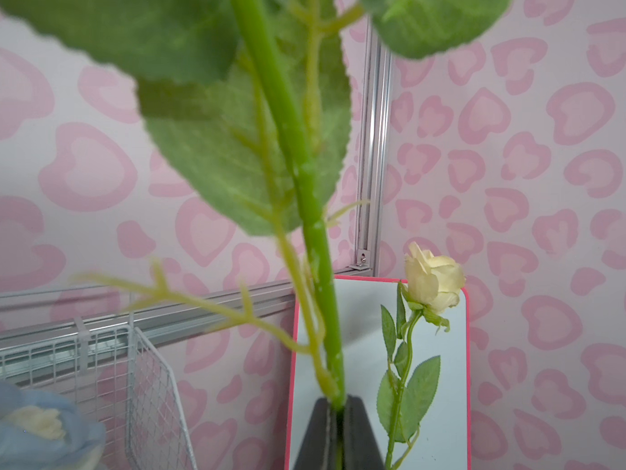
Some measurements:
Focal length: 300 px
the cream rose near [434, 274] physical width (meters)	0.056
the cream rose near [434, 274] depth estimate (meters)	0.288
